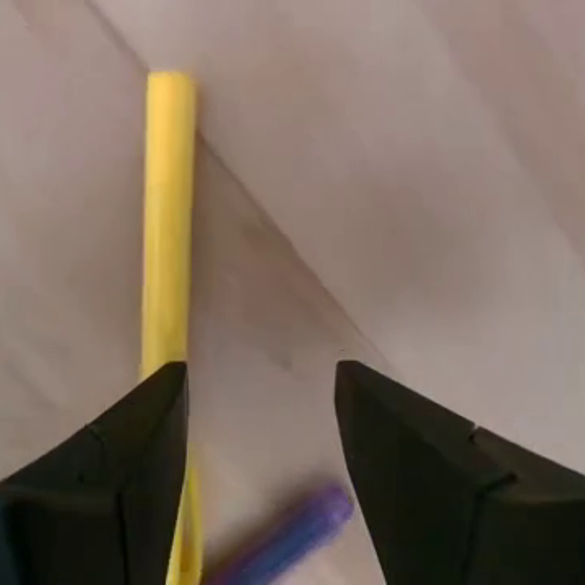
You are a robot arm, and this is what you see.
Q1. To make space for a caption beside the yellow marker at <168, 212>, away from the purple marker at <288, 537>, should the image be padded on the left or right edge?
A1. left

Q2. Once the picture is rotated 180 degrees, which would have the larger top-origin y pixel value, the purple marker at <288, 537> or the yellow marker at <168, 212>?
A2. the yellow marker

Q3. A vertical line starts at the photo's centre and slides sideways. To reach a side edge without ever crossing the yellow marker at <168, 212>, which way should it slide, right or left?
A3. right

